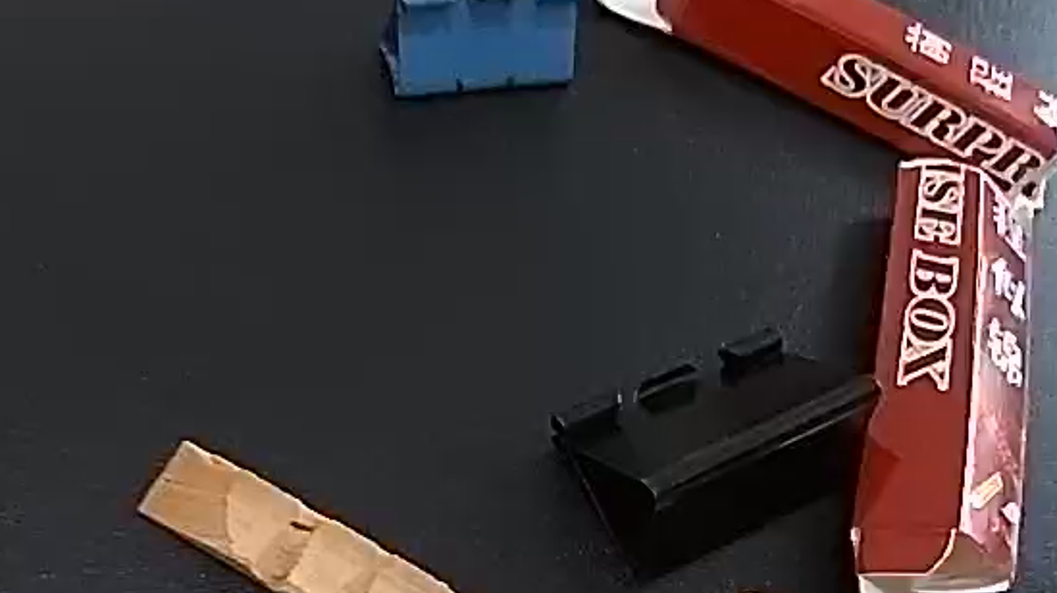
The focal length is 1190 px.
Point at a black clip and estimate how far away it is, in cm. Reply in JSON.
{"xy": [684, 463], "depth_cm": 14.9}
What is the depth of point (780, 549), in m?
0.164
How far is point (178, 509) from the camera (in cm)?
14.8
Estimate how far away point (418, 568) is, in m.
0.153
